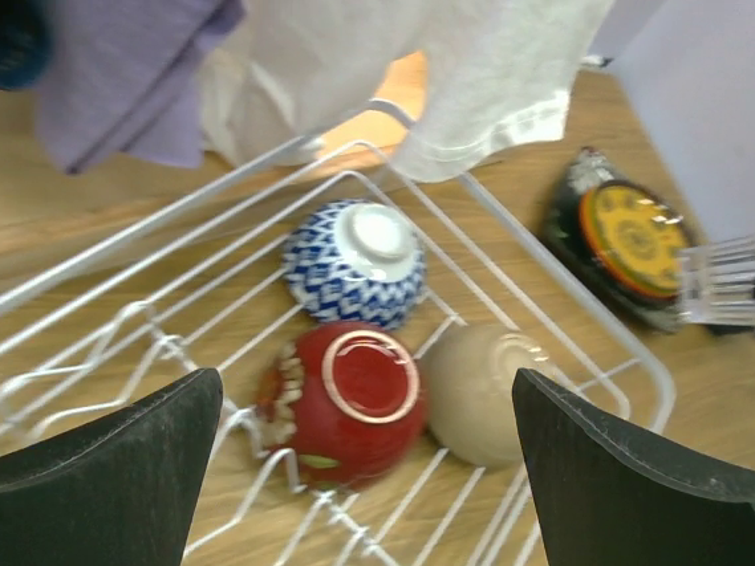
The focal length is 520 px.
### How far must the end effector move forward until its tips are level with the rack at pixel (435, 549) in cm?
3 cm.

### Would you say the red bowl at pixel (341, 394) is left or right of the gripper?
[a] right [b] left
b

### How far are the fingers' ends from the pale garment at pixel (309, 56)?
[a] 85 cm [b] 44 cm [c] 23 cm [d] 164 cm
c

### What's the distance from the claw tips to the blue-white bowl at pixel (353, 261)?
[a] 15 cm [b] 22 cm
b

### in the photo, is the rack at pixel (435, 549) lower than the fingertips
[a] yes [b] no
a

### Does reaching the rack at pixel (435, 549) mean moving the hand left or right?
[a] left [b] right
b

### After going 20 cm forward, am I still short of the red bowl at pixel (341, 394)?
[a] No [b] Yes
a

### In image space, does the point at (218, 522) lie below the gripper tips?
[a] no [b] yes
b

